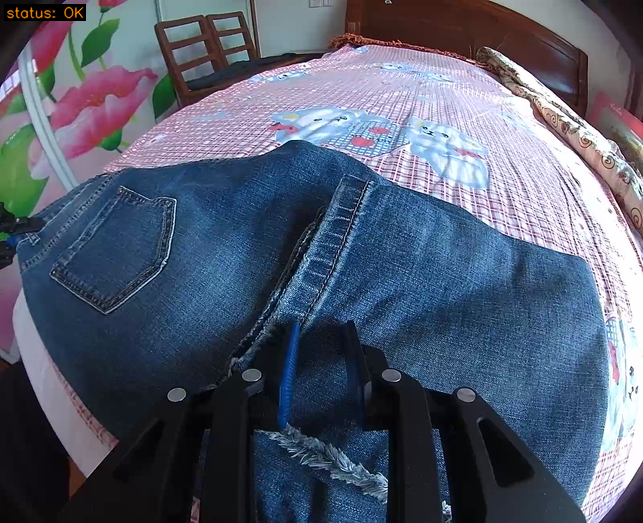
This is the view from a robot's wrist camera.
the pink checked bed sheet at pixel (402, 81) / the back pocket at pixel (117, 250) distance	675 mm
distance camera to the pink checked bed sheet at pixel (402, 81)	472 mm
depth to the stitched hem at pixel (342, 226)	135 mm
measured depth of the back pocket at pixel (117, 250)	149 mm
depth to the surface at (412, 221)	138 mm
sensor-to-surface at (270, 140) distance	253 mm
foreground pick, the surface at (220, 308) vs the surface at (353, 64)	the surface at (220, 308)
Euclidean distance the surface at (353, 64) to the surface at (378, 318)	862 mm
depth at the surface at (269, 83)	466 mm
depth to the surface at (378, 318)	116 mm
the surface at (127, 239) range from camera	155 mm
